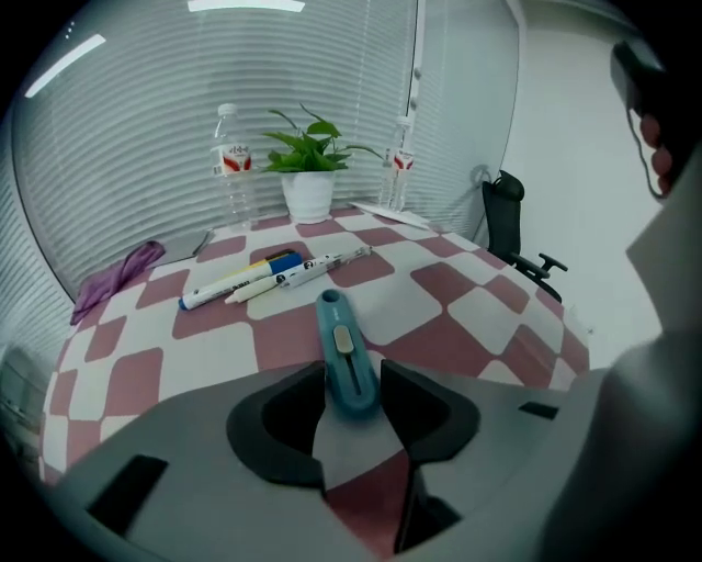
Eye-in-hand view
What's the as-the-crow-flies distance from the teal utility knife seen at x=342, y=345 to the blue cap seen at x=286, y=261 (centimetres)? A rough figure will do. Answer in JSON. -> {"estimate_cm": 13}
How far from the camera would you say the blue cap seen at x=286, y=261 is (centimetres)? A rough figure will do. Answer in JSON. -> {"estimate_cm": 19}
what's the real distance the red-and-white checked tablecloth seen at x=462, y=319 to the potted plant seen at x=307, y=177
(in centimetres) A rough figure will do. Answer in JSON. -> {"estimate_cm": 30}
Measure how far point x=227, y=346 and point x=445, y=194 are from each other. (in centimetres) A rough figure will do. Answer in JSON. -> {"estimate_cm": 97}
Which is closer: point x=445, y=194, the teal utility knife seen at x=342, y=345? Answer in JSON. -> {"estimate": "teal utility knife seen at x=342, y=345"}
How far does the potted plant seen at x=307, y=177 lie from the point of view of this shot (centimetres)? A rough figure will do. Answer in JSON. -> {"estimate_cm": 25}
